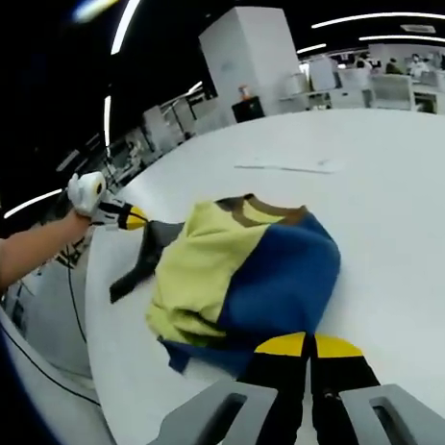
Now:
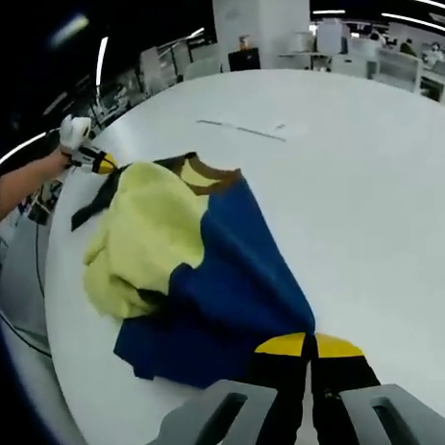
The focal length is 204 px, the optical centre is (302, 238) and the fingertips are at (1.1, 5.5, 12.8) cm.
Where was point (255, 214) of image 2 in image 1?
[326, 243]
